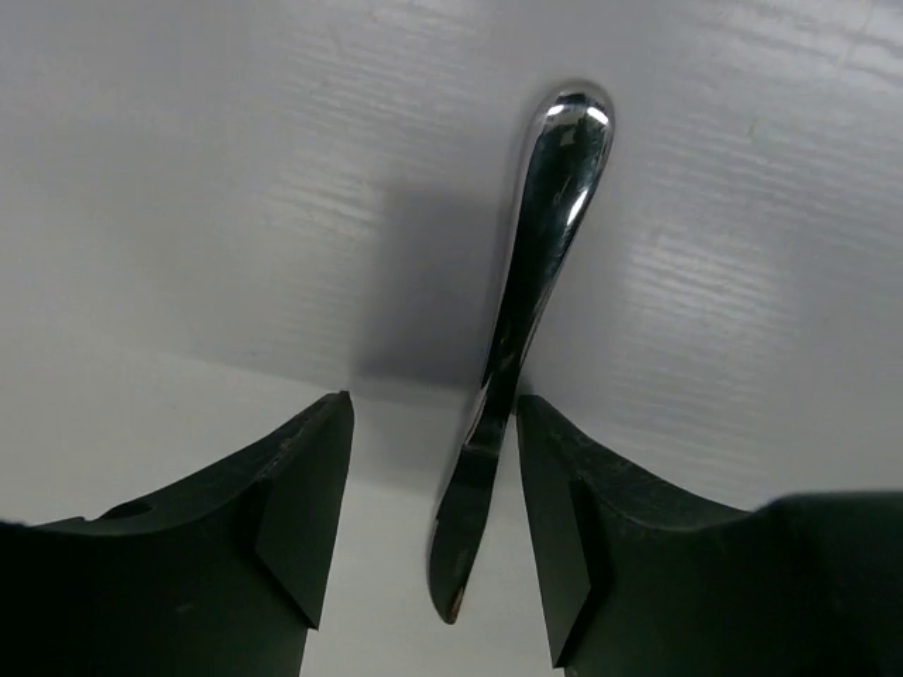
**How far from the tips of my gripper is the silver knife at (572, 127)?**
78 mm

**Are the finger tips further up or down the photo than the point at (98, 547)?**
up

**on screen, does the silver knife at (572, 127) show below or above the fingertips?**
above

